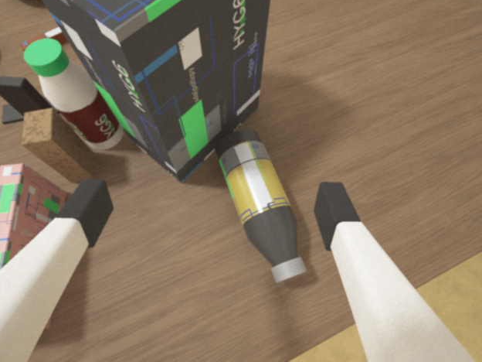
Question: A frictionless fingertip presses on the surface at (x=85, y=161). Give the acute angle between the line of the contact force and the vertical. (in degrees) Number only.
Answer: 90

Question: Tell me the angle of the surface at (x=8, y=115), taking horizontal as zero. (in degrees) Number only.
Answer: 0

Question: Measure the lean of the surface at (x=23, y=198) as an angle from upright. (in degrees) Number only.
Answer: 0

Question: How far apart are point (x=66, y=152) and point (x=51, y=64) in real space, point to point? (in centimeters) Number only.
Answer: 8

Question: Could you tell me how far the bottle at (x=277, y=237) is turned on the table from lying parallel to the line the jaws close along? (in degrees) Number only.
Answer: 70

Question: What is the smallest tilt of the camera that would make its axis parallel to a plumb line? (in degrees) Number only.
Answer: 23

